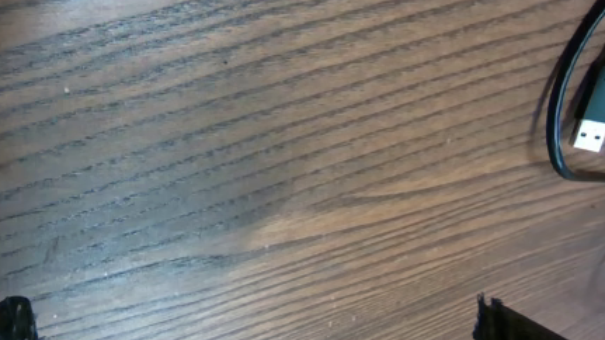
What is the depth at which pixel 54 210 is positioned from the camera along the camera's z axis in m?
0.12

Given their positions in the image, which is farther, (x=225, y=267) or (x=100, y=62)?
(x=225, y=267)

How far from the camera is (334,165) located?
0.530 ft

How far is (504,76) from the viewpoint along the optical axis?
7.32 inches

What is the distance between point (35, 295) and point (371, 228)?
0.399 ft

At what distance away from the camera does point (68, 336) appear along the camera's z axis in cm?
13.7

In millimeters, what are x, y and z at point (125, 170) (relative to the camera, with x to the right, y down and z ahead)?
(-49, 0, 123)

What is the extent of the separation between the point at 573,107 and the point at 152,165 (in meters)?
0.19

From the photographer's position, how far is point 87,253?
0.421ft

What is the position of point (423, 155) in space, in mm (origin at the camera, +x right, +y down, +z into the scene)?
(46, -6, 183)

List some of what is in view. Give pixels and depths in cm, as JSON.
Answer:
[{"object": "USB plug", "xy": [600, 106], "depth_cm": 21.2}]

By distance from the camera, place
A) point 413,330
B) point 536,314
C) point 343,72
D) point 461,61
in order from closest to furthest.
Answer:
1. point 343,72
2. point 461,61
3. point 413,330
4. point 536,314

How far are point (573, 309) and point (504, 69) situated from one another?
228mm

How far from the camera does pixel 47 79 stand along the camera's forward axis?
103mm

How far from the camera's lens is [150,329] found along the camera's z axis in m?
0.15

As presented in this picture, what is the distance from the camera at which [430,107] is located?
173 mm

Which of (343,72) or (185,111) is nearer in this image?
(185,111)

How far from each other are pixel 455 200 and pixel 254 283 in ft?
0.32
